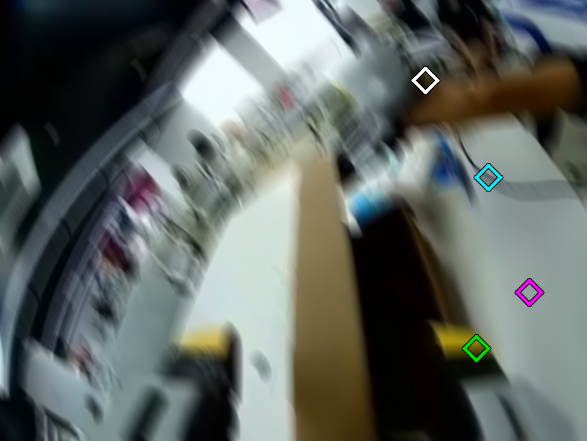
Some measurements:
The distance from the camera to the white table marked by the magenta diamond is 175 mm.
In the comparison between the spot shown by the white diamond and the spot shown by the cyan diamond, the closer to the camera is the spot shown by the white diamond.
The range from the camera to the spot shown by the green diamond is 66 mm.
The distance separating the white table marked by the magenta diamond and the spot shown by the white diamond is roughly 279 mm.
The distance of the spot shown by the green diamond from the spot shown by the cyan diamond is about 365 mm.
